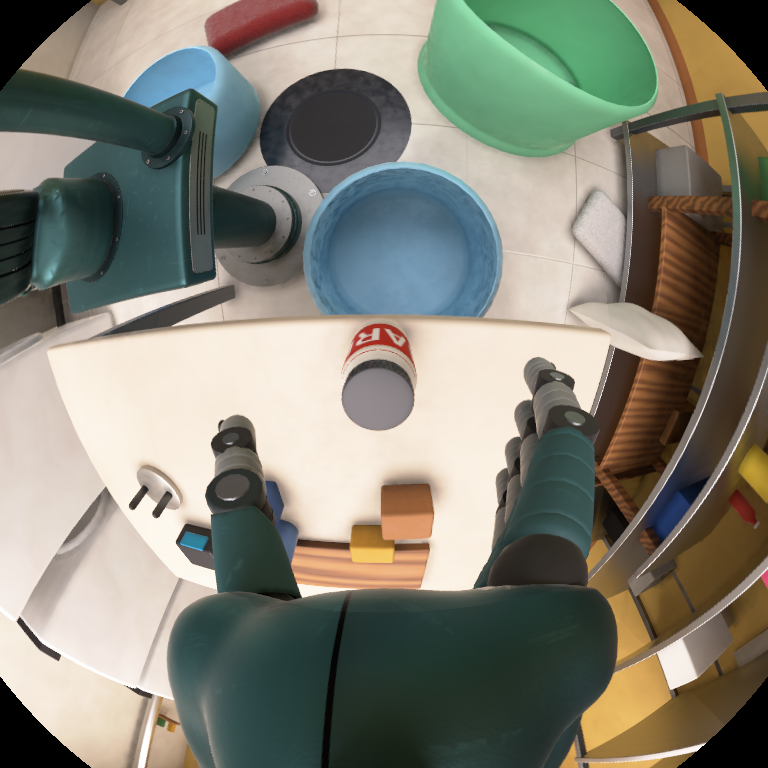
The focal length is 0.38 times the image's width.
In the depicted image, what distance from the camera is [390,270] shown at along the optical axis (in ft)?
3.359

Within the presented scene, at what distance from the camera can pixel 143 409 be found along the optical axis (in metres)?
0.349

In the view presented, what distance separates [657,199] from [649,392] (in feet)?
2.898

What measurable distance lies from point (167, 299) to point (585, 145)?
201.0cm

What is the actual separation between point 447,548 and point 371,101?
4.595 ft

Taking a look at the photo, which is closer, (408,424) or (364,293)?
(408,424)

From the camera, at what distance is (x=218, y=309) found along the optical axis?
108.7 cm

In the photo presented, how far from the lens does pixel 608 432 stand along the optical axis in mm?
1207

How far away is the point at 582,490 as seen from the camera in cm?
4.8

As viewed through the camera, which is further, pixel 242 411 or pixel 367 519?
pixel 367 519

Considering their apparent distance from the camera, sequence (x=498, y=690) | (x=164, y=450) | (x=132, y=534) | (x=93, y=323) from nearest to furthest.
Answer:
(x=498, y=690), (x=164, y=450), (x=93, y=323), (x=132, y=534)

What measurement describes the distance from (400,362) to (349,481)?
24.7cm

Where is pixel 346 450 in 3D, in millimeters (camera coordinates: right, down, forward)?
(-49, 87, 370)

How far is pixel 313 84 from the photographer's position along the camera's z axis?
26.55 inches

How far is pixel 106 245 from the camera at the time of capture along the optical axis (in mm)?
237

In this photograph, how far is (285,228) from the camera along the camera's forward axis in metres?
0.834

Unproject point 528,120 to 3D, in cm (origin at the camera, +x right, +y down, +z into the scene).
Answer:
(43.6, -79.5, 54.1)

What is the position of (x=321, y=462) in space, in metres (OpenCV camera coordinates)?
(-0.085, 0.107, 0.381)

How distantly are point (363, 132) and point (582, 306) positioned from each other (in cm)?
110.2

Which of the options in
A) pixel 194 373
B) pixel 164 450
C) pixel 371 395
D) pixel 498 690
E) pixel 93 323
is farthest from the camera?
pixel 93 323

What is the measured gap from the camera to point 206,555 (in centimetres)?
42.7

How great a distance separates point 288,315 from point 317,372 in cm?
88.4

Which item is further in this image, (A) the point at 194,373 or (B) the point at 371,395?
(A) the point at 194,373
